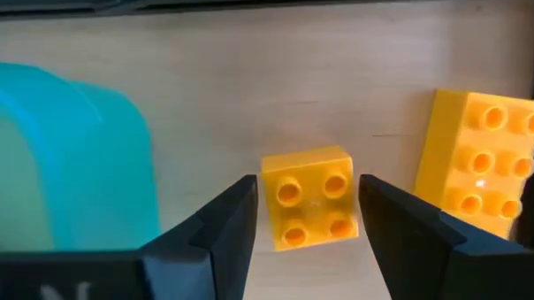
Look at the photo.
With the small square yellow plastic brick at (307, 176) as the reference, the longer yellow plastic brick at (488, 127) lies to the right in the picture.
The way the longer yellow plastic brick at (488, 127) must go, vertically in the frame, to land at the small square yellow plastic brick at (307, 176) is down.
